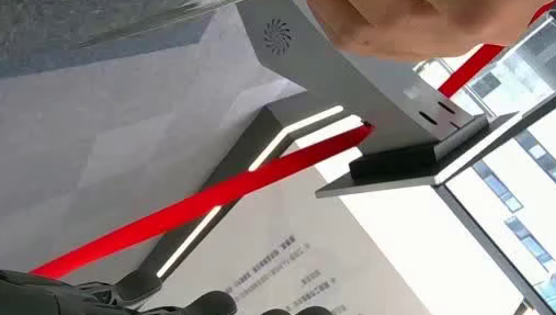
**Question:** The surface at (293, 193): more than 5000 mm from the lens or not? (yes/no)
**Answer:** No

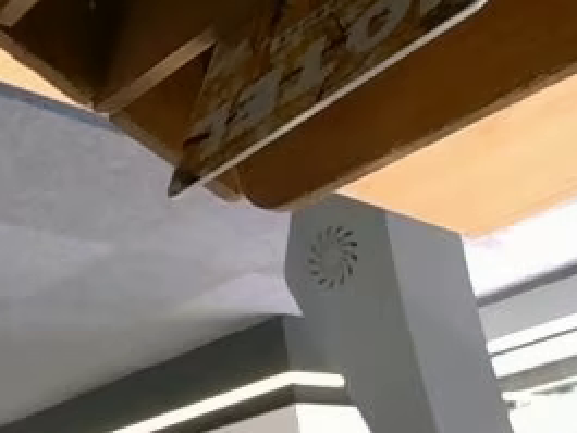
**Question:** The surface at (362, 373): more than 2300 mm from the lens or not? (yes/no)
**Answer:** No

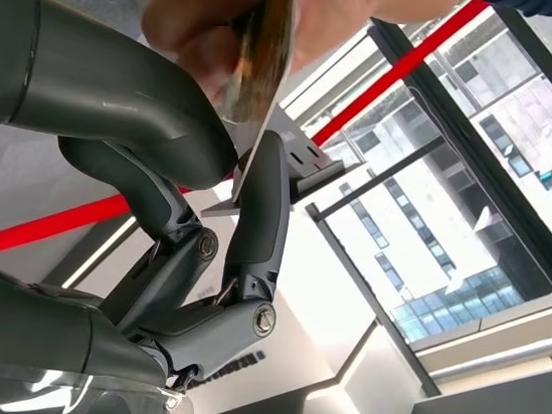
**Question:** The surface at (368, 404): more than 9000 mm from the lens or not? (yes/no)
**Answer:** No

